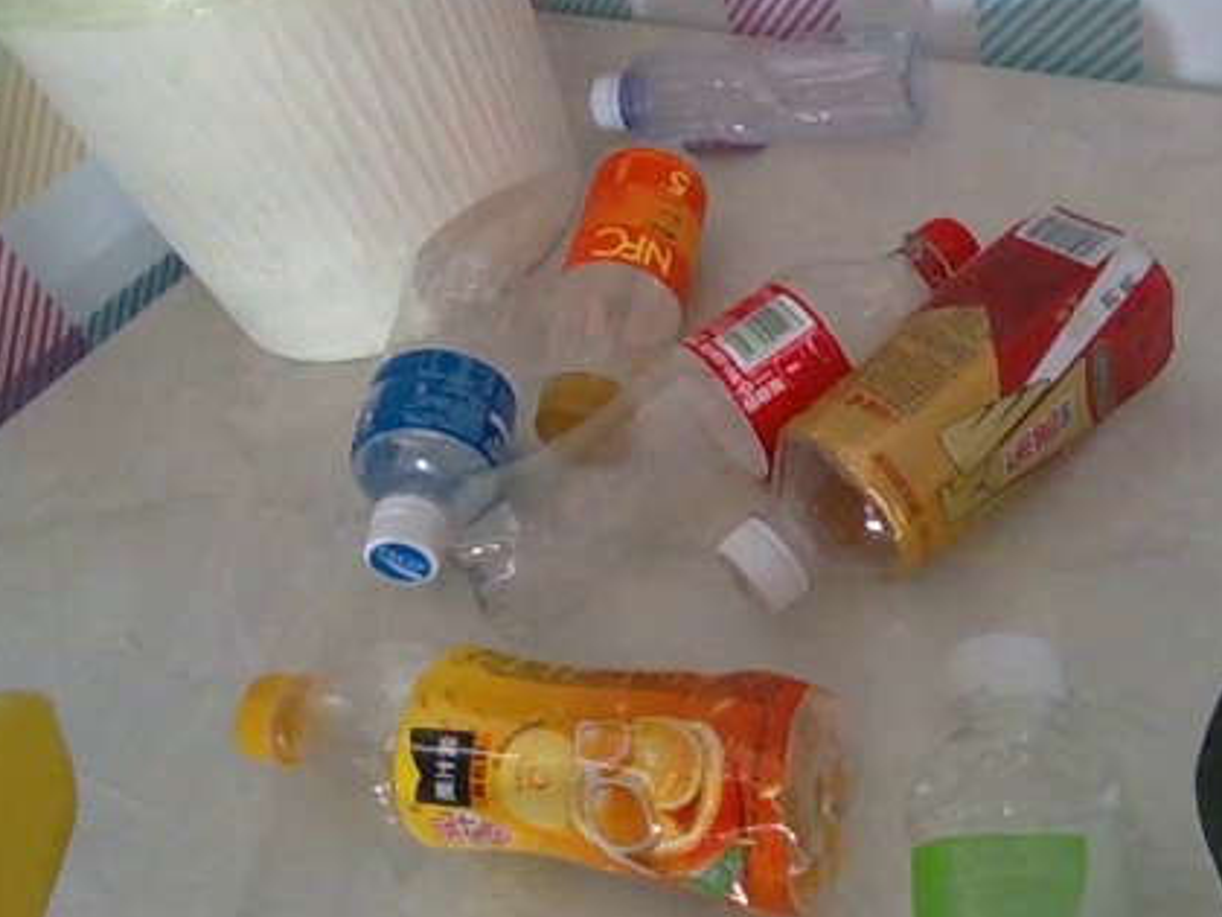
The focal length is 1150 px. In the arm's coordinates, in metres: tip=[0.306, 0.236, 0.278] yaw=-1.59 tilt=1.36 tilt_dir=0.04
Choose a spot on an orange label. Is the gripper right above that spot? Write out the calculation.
Orange label: at (647, 202)
Spot straight below the gripper: below the image
Offset right in the image ≈ -0.046 m
Offset up in the image ≈ 0.389 m
Image right, in the arm's axes = (cos(yaw), sin(yaw)) = (cos(-1.59), sin(-1.59)) = (-0.019, -1.000)
Image up, in the arm's axes = (-sin(yaw), cos(yaw)) = (1.000, -0.019)
Move = offset right × image right + offset up × image up = -0.046 × (-0.019, -1.000) + 0.389 × (1.000, -0.019) = (0.390, 0.039) m
New position = tip + move = (0.306, 0.236) + (0.390, 0.039) = (0.696, 0.275) m
Length of the move = √(0.390² + 0.039²) = 0.392 m
Lined up (within 0.02 m)? 0.392 ≥ 0.02, so no
